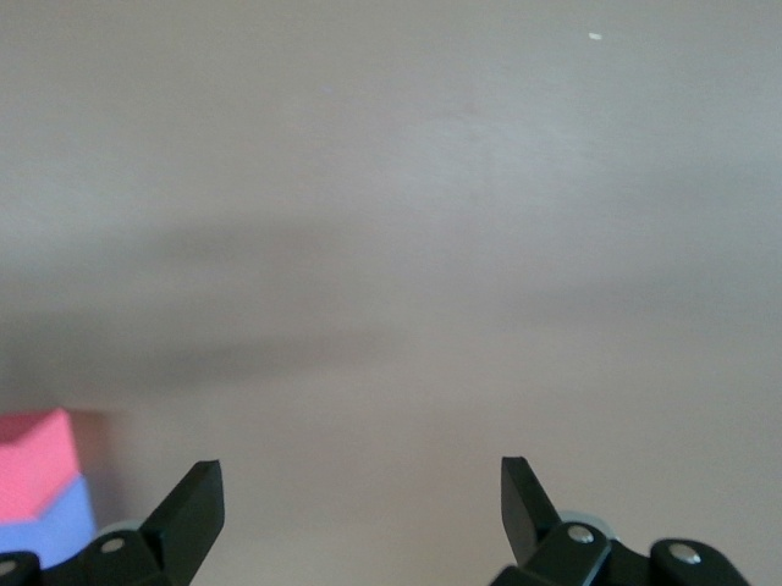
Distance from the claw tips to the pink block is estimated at 330 mm.
